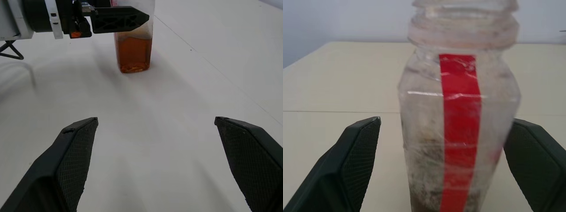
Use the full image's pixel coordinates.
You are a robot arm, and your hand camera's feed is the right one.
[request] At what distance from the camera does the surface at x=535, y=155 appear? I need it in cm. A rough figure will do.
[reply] That's 7 cm.
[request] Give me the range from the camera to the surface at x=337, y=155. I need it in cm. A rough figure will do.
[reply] I'd estimate 6 cm.
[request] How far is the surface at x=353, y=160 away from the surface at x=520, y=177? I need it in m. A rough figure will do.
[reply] approx 0.07 m
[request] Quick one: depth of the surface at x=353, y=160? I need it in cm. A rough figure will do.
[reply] I'd estimate 6 cm.
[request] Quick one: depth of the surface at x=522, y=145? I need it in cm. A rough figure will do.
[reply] Maybe 8 cm.
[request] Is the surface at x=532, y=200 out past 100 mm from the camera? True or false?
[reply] false
